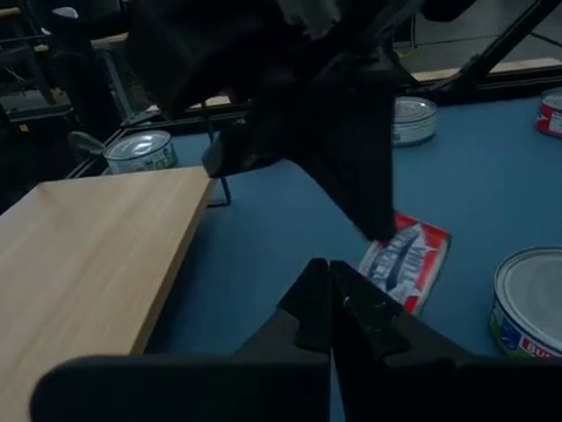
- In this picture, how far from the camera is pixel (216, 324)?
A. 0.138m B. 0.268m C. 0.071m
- B
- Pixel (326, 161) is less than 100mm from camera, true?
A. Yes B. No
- B
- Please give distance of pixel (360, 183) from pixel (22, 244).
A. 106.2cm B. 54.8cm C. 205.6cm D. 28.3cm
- D
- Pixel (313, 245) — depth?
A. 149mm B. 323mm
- B
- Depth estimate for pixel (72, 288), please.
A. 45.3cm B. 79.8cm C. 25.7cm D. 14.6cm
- C
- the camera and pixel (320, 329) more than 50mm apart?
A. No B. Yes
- B
